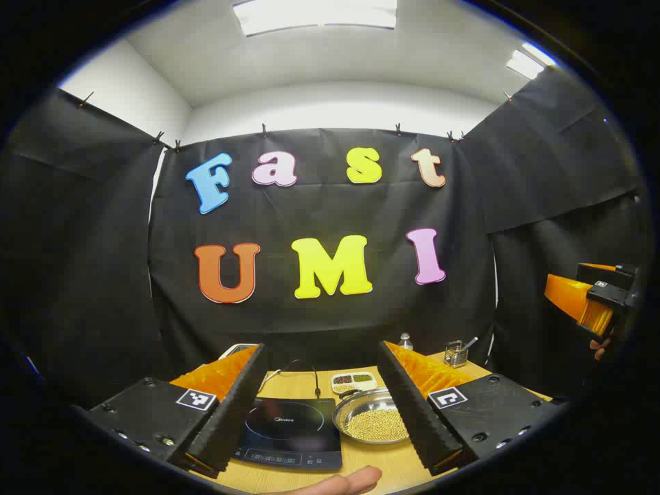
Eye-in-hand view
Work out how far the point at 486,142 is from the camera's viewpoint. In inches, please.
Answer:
approx. 34.6 in
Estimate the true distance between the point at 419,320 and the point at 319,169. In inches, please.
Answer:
approx. 36.9 in
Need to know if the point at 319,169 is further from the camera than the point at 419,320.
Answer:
yes
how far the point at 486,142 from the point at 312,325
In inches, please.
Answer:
approx. 56.6 in
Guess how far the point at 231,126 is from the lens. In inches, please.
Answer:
approx. 57.9 in
